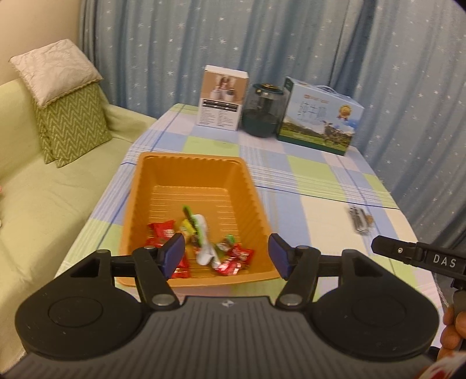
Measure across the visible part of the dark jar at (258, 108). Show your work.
Actual size: about 11.9 cm
Endpoints: (244, 104), (280, 116)
Size in pixels = sqrt((280 - 244)^2 + (116 - 104)^2) = 38 px
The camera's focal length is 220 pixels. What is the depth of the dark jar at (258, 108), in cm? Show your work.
Depth = focal length * actual size / size in pixels = 220 * 11.9 / 38 = 68.9 cm
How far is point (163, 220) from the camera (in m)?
0.371
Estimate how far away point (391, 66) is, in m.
0.617
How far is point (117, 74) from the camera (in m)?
1.120
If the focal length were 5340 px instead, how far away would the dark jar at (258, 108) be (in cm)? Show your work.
Depth = focal length * actual size / size in pixels = 5340 * 11.9 / 38 = 1672.3 cm
